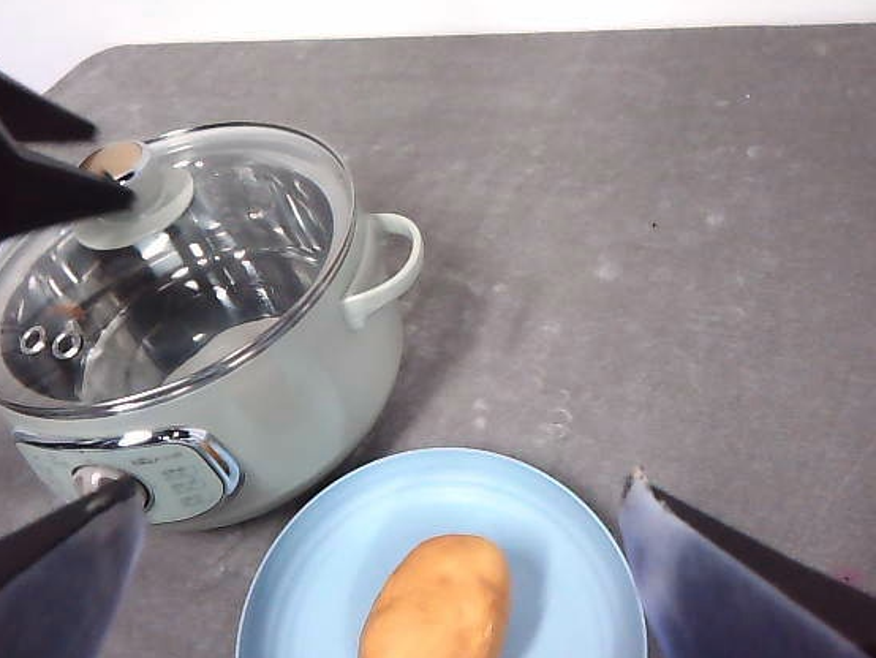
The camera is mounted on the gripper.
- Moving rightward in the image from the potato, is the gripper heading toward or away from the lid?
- Away from
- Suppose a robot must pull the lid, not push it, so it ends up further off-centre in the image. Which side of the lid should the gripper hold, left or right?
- Left
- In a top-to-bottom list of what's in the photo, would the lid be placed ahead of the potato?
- Yes
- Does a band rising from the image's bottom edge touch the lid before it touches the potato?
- No
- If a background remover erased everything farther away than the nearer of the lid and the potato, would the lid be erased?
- Yes
